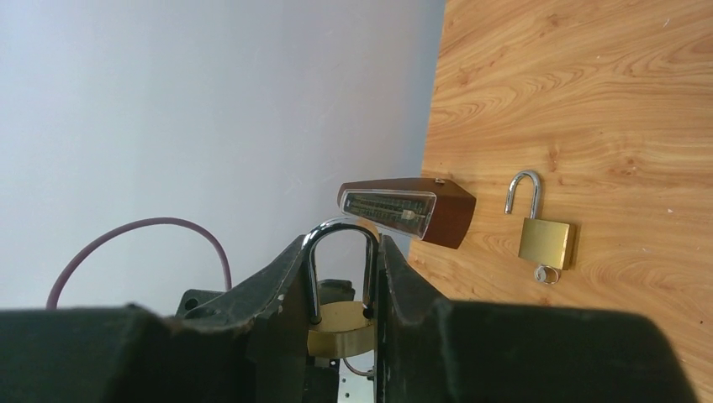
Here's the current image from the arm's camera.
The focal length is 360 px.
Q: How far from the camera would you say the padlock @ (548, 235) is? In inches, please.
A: approximately 15.9 in
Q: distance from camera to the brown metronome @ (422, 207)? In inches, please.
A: approximately 21.7 in
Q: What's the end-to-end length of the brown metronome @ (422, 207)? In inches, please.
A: approximately 7.6 in
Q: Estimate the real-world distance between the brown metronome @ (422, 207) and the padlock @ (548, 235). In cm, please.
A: approximately 18.9 cm
